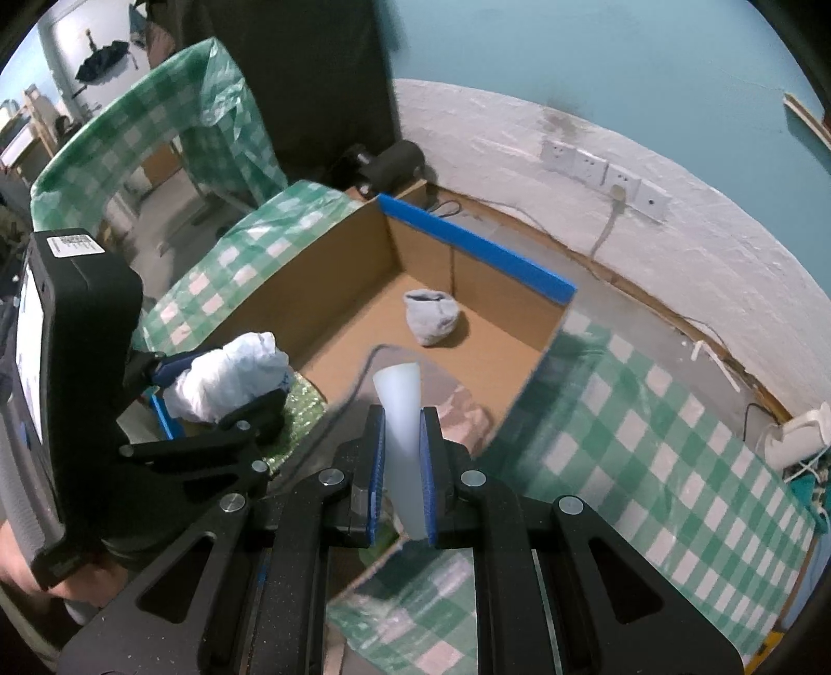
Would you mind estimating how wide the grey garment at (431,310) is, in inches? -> 2.2 inches.
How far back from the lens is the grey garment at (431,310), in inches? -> 12.2 inches.
